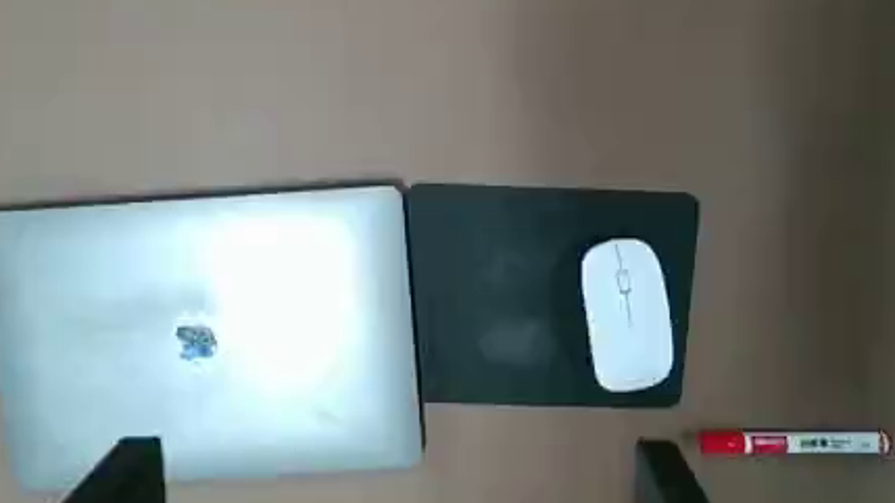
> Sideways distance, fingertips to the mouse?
12.5 cm to the right
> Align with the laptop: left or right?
left
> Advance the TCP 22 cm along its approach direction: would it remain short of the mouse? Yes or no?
yes
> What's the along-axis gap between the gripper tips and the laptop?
40.8 cm
